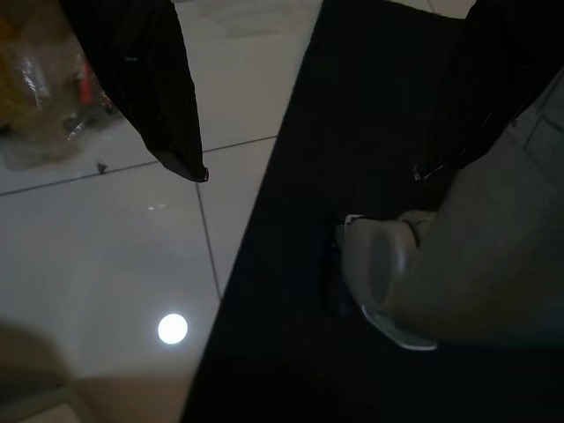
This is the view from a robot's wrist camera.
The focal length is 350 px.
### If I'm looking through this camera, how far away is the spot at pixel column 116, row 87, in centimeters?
Maybe 7.2 centimeters.

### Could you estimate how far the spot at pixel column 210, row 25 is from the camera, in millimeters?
Looks like 775 millimeters.

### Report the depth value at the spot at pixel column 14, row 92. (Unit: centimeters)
Roughly 55.6 centimeters.

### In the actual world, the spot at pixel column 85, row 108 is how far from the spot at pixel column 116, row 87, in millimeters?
I'd say 669 millimeters.

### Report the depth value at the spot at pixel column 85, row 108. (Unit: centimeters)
About 62.8 centimeters from the camera.

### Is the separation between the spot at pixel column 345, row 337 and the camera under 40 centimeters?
No

